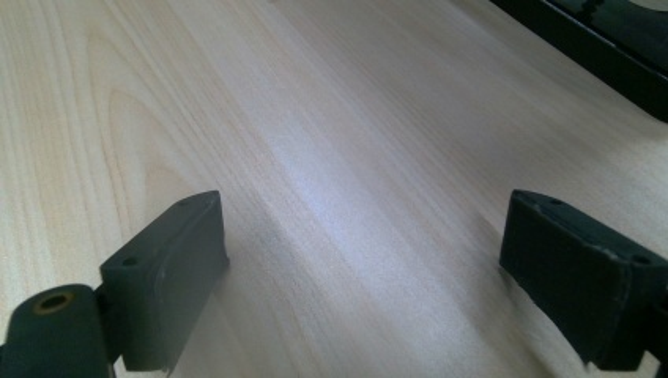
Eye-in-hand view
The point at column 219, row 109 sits 130 mm from the camera.
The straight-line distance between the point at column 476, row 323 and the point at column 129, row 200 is 112 mm.
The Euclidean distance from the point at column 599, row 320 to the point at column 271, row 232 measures 81 mm.
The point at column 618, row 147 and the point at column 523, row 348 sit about 81 mm from each other.
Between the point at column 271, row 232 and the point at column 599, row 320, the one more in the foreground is the point at column 599, row 320.
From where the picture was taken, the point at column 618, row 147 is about 119 mm away.
